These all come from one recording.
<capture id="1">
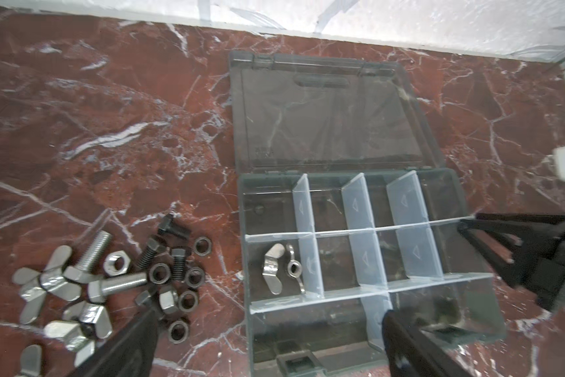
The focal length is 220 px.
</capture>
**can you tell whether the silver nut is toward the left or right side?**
Left

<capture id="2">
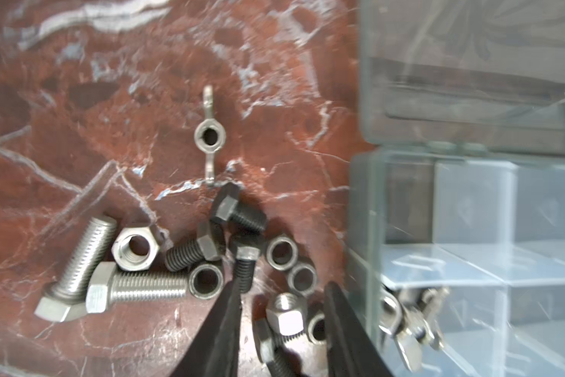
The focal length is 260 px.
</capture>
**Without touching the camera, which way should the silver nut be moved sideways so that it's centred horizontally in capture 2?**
Right

